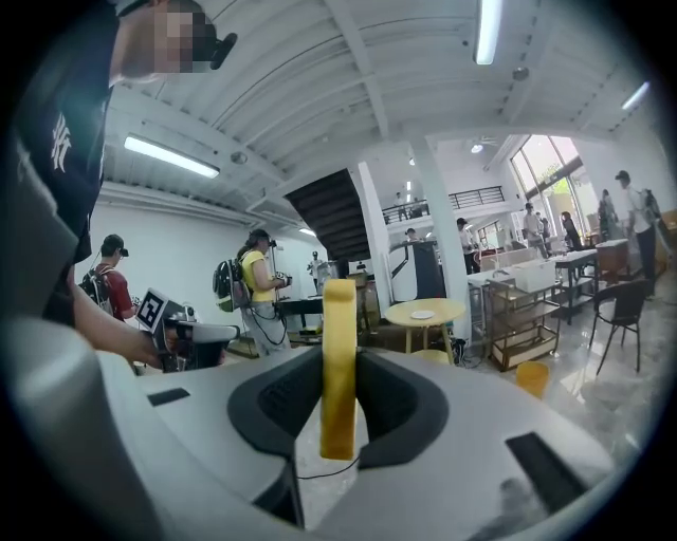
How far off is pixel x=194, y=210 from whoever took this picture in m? 2.23m.
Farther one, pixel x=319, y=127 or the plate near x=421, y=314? Pixel x=319, y=127.
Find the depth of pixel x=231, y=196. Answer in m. 2.55m.
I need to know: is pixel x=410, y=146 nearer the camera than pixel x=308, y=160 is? Yes.
